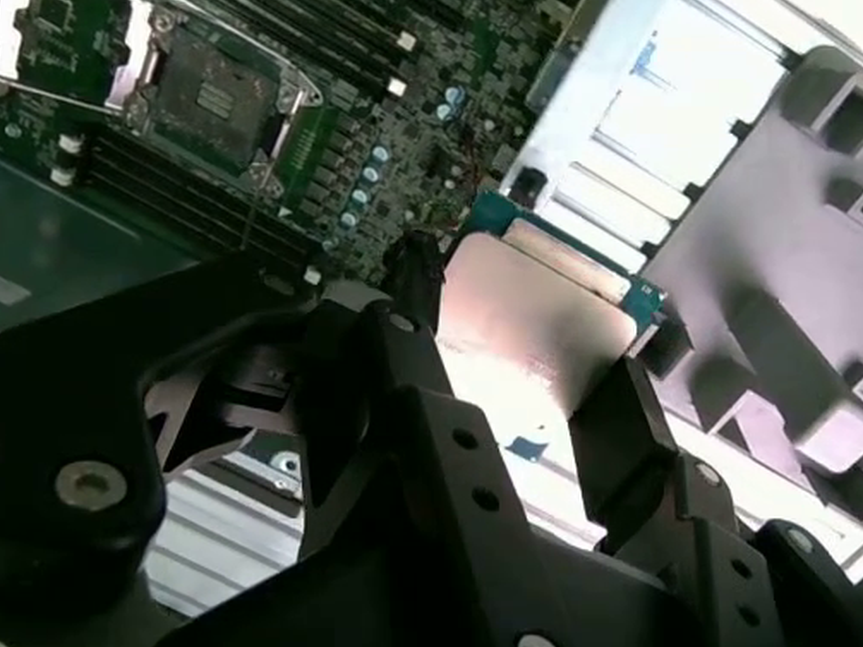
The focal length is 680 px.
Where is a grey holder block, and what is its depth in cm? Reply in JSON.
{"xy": [832, 428], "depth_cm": 27.8}
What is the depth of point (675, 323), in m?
0.401
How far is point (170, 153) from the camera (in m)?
0.378
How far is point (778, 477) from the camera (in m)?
0.462
